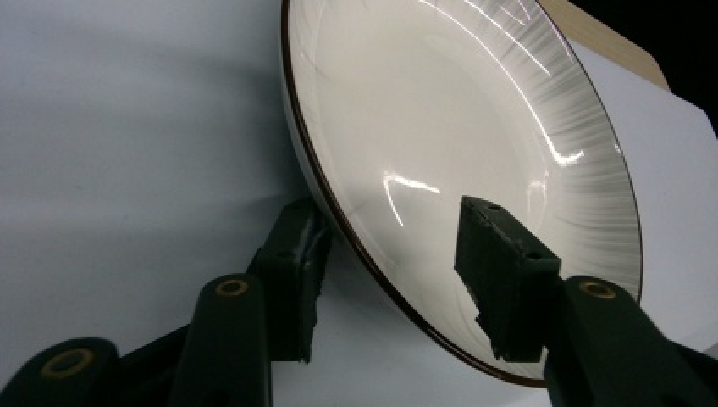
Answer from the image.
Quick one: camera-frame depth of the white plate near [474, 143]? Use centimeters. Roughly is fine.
17 centimeters
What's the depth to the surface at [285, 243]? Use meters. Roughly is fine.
0.07 meters
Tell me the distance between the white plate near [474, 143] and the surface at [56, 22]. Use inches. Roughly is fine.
6 inches
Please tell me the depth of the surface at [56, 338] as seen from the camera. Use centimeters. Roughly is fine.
7 centimeters
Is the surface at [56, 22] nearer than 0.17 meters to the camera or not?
yes
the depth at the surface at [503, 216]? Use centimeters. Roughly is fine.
8 centimeters
